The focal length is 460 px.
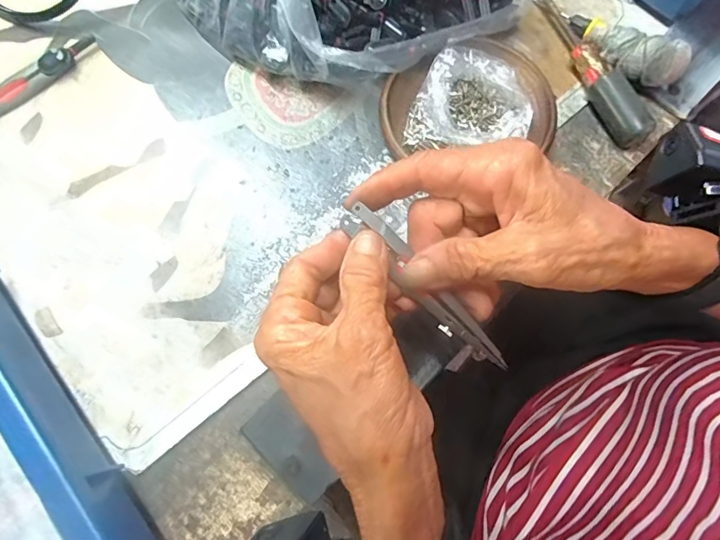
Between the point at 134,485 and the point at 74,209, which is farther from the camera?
the point at 74,209

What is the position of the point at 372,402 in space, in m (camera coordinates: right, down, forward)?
(0.005, 0.049, 0.173)

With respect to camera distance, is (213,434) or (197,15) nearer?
(213,434)

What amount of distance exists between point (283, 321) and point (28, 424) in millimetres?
128

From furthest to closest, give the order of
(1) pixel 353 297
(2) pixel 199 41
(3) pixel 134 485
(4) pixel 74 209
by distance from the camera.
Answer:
(2) pixel 199 41 → (4) pixel 74 209 → (3) pixel 134 485 → (1) pixel 353 297

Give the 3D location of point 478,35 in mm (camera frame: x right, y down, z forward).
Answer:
(82, -163, 323)

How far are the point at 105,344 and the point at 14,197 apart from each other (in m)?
0.12

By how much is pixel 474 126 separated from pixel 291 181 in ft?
0.42

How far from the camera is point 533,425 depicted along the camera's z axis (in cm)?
34.5

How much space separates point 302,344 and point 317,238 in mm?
131

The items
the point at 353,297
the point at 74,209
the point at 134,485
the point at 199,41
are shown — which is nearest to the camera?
the point at 353,297

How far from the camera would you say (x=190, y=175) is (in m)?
0.32

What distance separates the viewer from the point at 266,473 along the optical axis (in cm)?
27.1

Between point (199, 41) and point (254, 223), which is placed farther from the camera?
point (199, 41)

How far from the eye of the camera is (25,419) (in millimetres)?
209

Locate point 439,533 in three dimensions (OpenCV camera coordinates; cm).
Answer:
(3.3, 10.9, 19.2)

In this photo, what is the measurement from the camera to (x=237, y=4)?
315mm

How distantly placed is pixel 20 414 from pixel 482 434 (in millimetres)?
328

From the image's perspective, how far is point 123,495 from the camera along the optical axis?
0.26 m

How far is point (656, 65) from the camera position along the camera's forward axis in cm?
31.1

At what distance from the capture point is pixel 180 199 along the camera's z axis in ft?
1.03

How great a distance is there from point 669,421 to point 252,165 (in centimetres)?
29.7

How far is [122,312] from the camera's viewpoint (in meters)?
0.29
